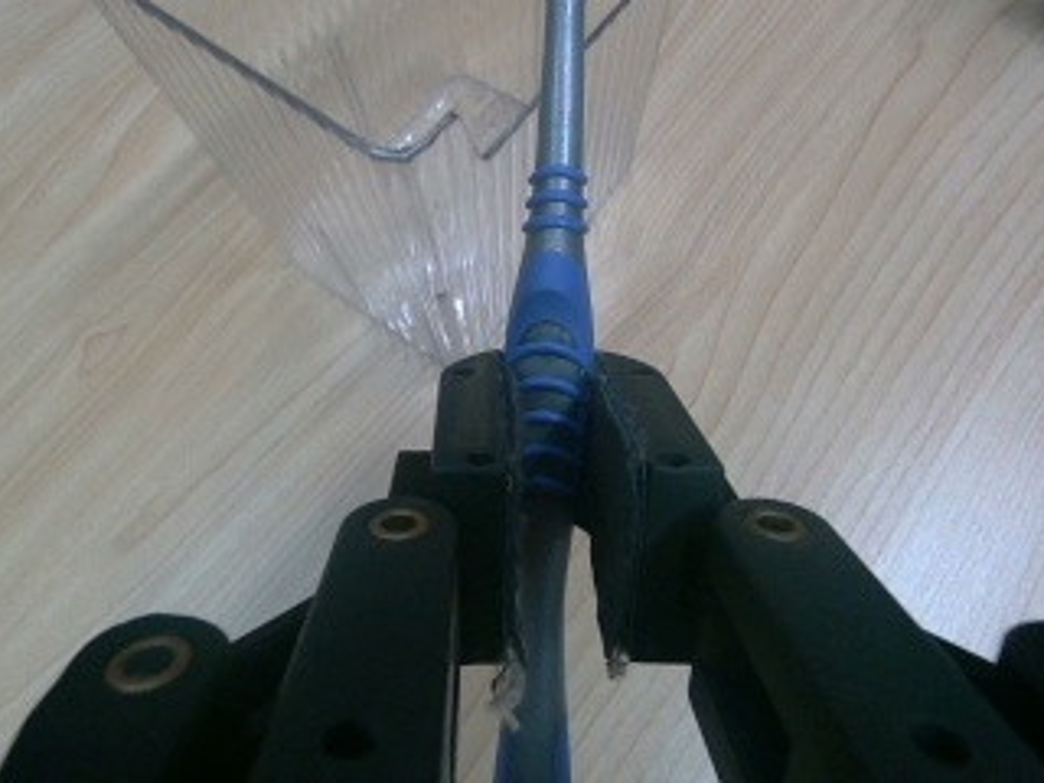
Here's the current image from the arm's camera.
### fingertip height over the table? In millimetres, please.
98

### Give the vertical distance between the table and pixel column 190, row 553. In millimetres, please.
0

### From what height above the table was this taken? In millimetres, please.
203

